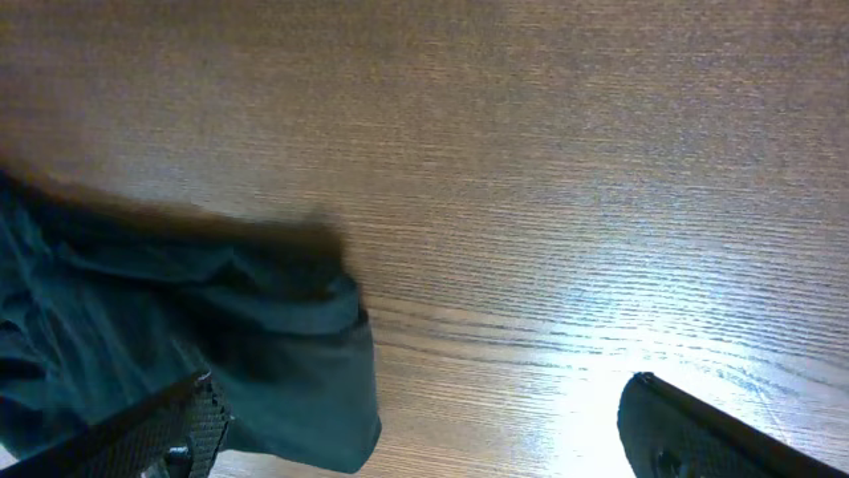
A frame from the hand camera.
Horizontal alignment with the black garment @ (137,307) requires moving which way, left or right? Tell me briefly.
My answer: left.

Moving forward 0.18 m along where it's aimed, does the hand stay short of the black garment? Write 1 for yes and 0 for no.
0

